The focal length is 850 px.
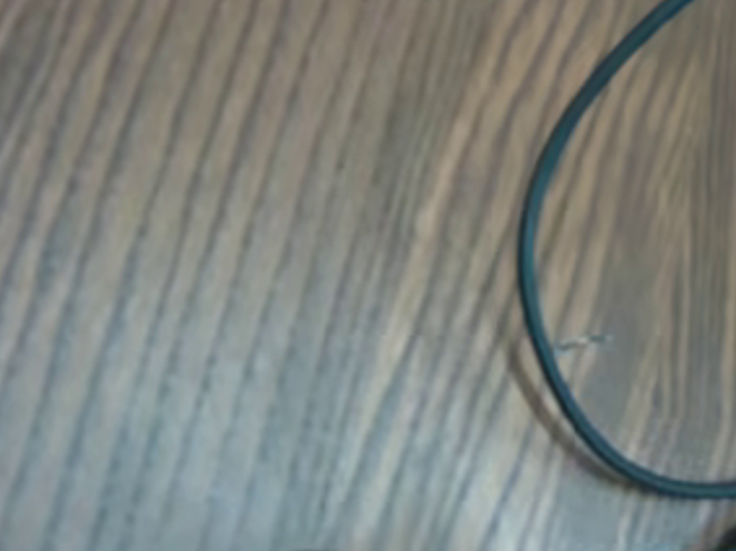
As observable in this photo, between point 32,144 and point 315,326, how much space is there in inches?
3.44

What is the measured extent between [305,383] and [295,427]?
0.011 metres

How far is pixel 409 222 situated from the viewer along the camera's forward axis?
0.753 ft

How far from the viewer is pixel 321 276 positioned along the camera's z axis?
22.3cm

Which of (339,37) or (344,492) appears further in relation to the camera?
(339,37)

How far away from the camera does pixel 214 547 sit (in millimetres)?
198

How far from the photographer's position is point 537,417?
0.694 ft

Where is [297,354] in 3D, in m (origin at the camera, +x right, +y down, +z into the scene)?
(-0.017, 0.020, 0.215)

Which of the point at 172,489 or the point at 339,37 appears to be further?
the point at 339,37

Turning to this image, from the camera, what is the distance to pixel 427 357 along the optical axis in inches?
8.50

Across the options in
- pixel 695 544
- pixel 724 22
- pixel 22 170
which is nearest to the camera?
pixel 695 544

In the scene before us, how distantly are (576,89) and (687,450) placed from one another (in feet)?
0.361

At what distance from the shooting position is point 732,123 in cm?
24.6

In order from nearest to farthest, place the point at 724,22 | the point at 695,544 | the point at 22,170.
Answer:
the point at 695,544 → the point at 22,170 → the point at 724,22

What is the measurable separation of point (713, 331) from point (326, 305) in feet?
0.345

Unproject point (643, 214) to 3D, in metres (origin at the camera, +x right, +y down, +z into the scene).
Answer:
(0.079, -0.018, 0.234)

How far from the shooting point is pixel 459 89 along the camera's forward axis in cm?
24.6

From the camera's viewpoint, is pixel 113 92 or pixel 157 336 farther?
pixel 113 92

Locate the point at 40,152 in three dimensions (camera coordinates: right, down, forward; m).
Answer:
(-0.083, -0.031, 0.233)

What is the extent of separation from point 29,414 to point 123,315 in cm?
3.1

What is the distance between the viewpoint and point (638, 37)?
254mm

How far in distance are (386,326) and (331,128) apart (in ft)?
0.193

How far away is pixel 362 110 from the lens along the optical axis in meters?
0.241
